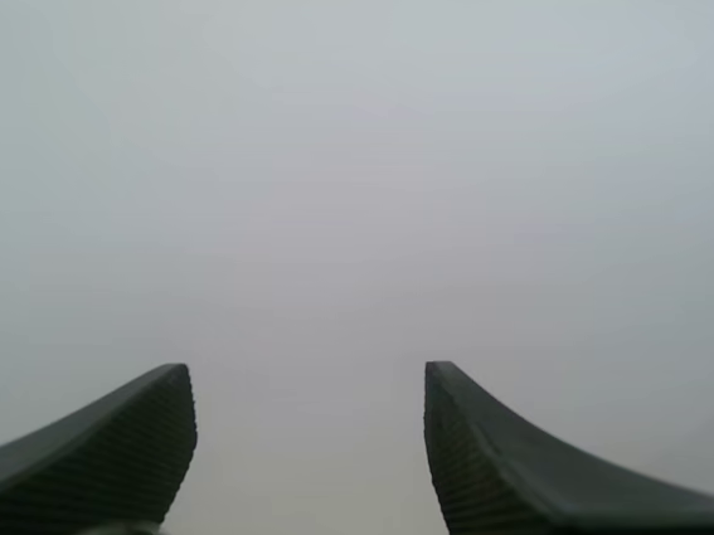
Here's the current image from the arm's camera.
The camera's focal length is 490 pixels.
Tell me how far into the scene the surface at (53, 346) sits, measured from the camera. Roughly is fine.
It's about 0.44 metres away.
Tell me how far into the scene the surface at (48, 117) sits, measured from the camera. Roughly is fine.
It's about 0.40 metres away.
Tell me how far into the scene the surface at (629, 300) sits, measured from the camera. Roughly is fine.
It's about 0.44 metres away.
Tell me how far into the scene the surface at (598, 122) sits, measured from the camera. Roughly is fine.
It's about 0.41 metres away.
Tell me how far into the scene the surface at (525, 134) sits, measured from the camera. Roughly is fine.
It's about 0.41 metres away.
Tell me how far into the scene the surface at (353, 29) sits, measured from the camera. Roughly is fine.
It's about 0.39 metres away.
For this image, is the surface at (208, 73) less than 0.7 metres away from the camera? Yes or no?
yes
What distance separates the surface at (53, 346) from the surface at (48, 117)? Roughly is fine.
About 0.20 metres, straight-line.
